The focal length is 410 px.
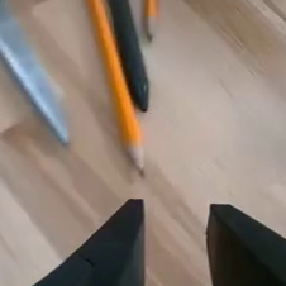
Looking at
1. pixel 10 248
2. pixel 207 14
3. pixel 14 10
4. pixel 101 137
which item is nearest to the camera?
pixel 10 248

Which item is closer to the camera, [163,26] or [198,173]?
[198,173]

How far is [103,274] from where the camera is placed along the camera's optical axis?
6.6cm

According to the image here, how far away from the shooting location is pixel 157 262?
6.07 inches

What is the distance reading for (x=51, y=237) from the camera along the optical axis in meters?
0.150

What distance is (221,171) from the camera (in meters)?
0.178

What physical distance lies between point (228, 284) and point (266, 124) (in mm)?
123

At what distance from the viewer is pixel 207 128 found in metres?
0.186

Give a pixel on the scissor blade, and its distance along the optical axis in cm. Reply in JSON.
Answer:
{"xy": [19, 74], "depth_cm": 17.5}

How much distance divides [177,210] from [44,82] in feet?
0.257

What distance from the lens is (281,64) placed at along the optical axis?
21.5 cm

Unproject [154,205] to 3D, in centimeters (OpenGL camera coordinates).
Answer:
(0.5, -2.5, -16.4)

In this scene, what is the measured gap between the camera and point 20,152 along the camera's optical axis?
162 millimetres

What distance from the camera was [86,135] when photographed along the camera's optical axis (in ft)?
0.563

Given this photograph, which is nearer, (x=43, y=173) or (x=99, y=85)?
(x=43, y=173)

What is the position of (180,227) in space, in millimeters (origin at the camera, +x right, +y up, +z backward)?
(15, -33, -162)

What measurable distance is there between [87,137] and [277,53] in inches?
4.53

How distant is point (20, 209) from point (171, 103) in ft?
0.266
